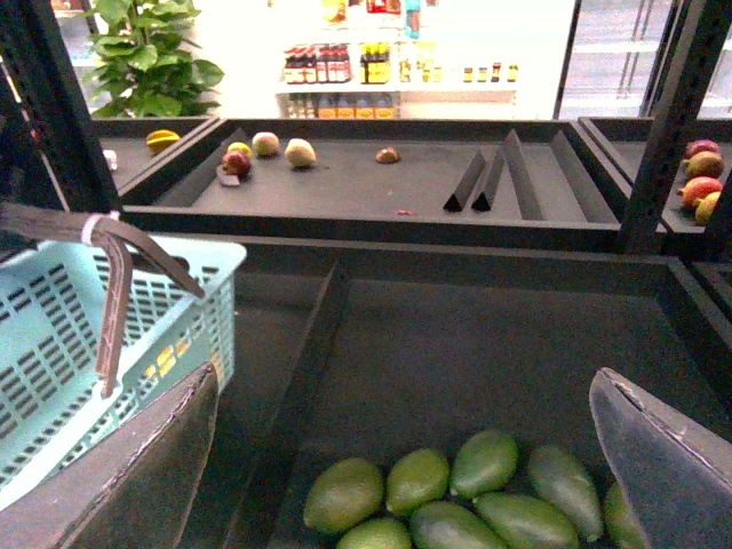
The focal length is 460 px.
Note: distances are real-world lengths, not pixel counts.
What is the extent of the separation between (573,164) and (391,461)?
1029 millimetres

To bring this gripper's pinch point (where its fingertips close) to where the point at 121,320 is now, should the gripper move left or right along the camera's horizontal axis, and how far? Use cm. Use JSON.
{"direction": "left", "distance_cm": 19.4}

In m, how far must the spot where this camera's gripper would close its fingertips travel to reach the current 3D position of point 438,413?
0.523

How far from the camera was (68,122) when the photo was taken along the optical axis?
849mm

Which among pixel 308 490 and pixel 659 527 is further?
pixel 308 490

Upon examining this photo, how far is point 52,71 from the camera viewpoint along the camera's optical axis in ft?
2.617

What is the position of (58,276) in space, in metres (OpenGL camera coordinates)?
(-0.404, 0.005, -0.593)

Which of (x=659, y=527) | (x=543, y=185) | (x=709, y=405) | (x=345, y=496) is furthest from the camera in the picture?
(x=543, y=185)

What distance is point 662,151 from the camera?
2.338 ft

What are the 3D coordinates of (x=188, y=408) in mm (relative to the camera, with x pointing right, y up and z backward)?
(-33, -24, -84)

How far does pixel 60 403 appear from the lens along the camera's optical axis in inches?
23.46

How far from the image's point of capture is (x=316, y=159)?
1446 millimetres

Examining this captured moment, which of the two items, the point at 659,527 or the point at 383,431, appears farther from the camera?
the point at 383,431

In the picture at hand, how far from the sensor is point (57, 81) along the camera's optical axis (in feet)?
2.651

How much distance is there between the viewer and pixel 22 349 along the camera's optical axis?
0.549m

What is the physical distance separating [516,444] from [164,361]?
0.410 meters

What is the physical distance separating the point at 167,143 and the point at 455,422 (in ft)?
4.510

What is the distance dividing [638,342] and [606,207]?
376 millimetres

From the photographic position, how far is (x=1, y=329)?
52.5cm

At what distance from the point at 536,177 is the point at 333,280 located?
0.742 meters

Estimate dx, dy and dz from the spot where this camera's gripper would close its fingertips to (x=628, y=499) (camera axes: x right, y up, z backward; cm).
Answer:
(4.4, -2.1, 1.1)

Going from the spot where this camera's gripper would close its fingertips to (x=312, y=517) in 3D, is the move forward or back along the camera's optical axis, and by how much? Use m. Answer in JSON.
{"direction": "forward", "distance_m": 0.358}

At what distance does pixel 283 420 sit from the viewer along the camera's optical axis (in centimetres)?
52.7

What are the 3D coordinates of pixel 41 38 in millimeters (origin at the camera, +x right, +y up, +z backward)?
(-552, 411, -768)

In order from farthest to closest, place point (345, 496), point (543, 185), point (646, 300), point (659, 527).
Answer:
point (543, 185) > point (646, 300) > point (345, 496) > point (659, 527)

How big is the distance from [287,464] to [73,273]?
0.388m
